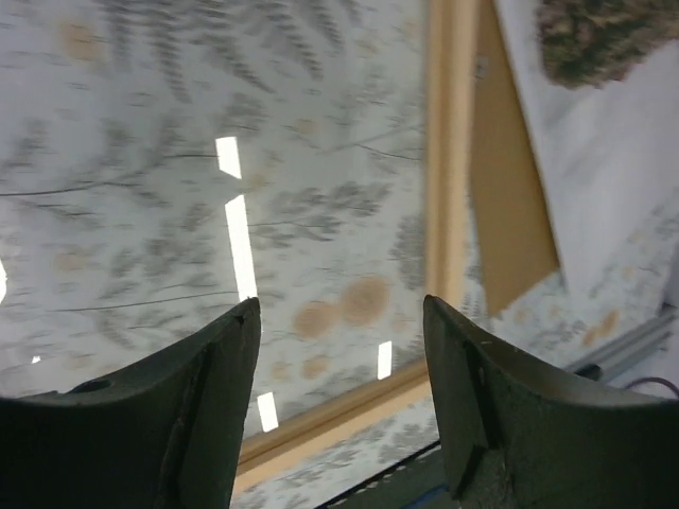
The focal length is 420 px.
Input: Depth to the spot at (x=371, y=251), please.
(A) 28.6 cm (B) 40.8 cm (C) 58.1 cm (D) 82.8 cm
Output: A
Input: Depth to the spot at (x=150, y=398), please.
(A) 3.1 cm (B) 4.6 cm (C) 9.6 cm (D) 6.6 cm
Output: D
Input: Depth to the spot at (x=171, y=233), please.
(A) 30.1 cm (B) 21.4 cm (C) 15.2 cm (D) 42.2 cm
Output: B
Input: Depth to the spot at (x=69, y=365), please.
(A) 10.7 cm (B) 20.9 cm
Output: B
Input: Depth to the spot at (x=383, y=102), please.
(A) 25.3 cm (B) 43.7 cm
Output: A
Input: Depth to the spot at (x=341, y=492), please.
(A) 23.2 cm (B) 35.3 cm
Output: B
